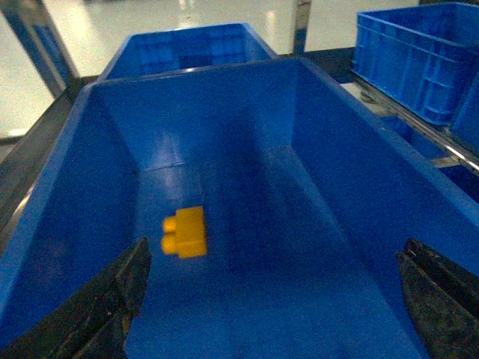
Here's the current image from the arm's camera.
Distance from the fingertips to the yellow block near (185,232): 31.9 cm.
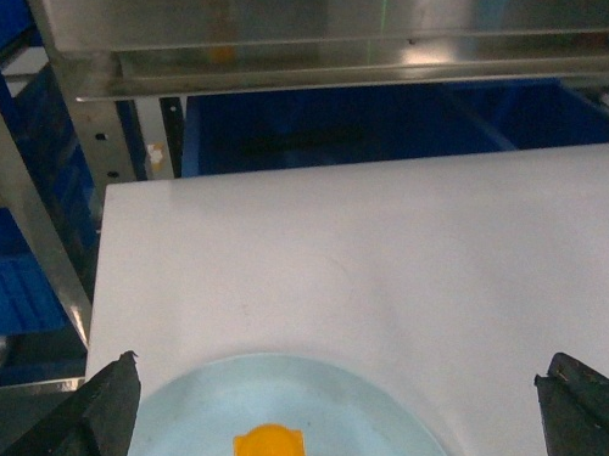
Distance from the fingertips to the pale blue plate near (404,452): 17.0 cm.
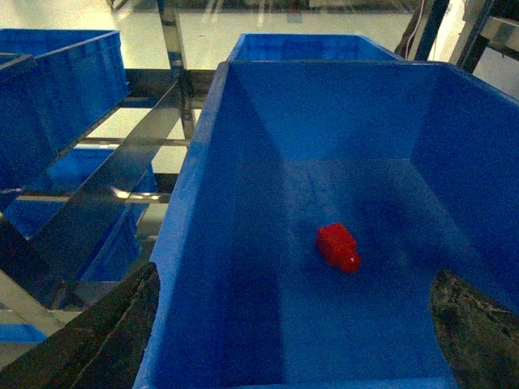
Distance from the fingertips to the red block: 27.7 cm.
